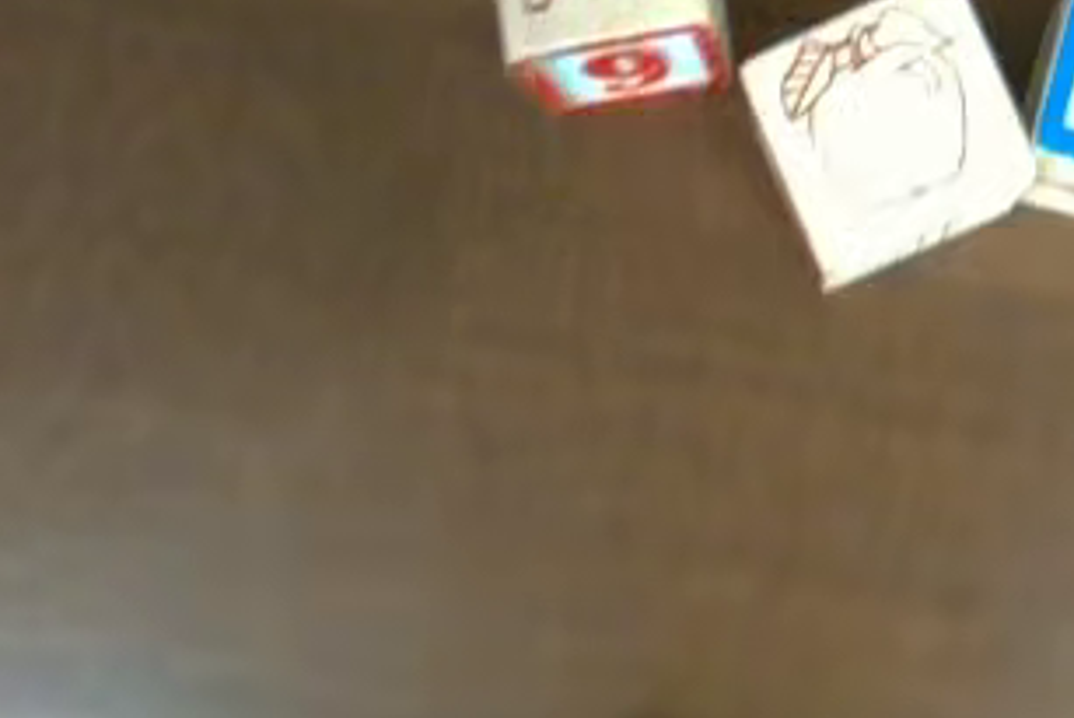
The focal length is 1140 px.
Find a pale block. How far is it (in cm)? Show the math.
Pixel: (879, 99)
Edges: (843, 16), (940, 241)
Apparent span = √((940 - 843)² + (241 - 16)²) = 245 px
True span ≈ 3.3 cm
Distance = focal length × true span / apparent span = 1140 × 3.3 / 245 = 15.4 cm
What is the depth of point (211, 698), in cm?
20.1
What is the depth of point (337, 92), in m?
0.194
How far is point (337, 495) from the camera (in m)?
0.196
